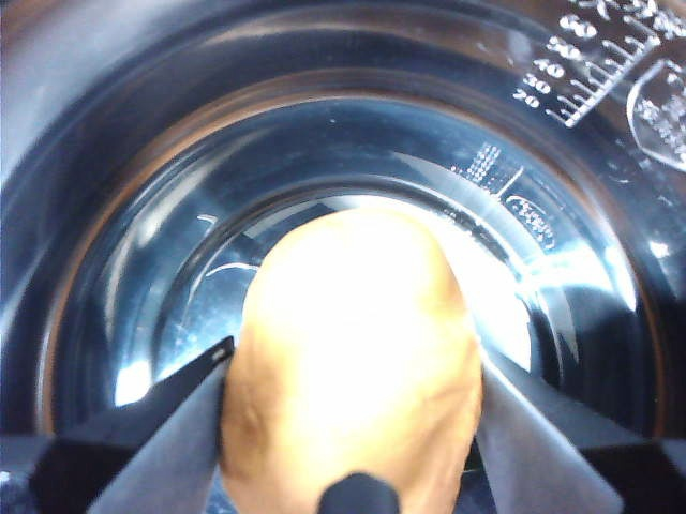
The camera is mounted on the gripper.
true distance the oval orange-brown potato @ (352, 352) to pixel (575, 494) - 43 millimetres
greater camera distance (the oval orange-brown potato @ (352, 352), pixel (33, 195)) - Pixel (33, 195)
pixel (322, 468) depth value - 84 millimetres
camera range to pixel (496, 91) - 122 millimetres
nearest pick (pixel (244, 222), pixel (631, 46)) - Pixel (631, 46)
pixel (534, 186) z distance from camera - 142 millimetres
